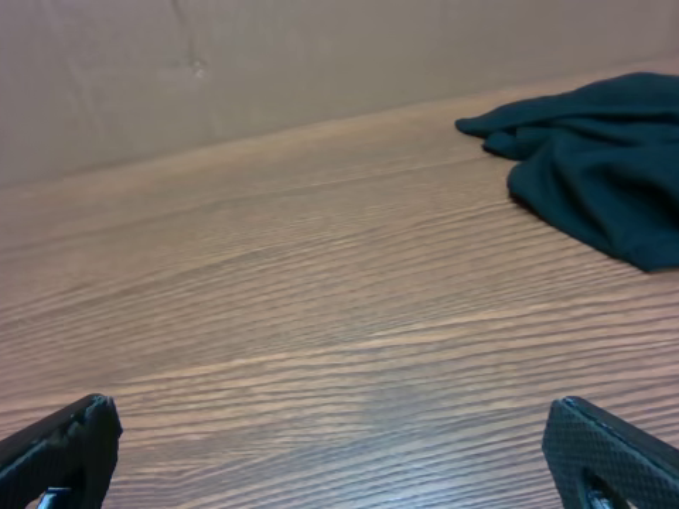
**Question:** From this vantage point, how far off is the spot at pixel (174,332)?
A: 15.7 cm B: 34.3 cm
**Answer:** B

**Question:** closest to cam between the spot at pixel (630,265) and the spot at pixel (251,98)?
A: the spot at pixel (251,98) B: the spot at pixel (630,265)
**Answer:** B

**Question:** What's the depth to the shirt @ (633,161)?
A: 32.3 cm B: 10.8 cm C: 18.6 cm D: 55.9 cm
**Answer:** A

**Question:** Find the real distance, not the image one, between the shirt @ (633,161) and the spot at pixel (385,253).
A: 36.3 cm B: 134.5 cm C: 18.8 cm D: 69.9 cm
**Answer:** C

